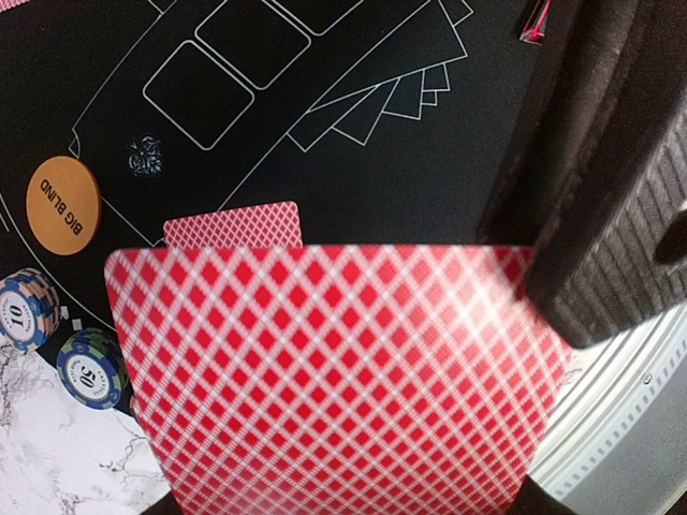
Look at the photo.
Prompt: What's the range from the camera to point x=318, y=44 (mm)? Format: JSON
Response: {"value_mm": 139}

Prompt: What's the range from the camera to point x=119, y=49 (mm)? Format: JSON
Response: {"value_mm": 125}

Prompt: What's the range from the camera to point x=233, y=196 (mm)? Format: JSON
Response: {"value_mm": 152}

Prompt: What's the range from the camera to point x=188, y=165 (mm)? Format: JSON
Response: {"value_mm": 146}

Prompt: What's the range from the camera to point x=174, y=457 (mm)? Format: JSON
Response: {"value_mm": 47}

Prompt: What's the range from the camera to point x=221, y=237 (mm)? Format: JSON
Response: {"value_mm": 155}

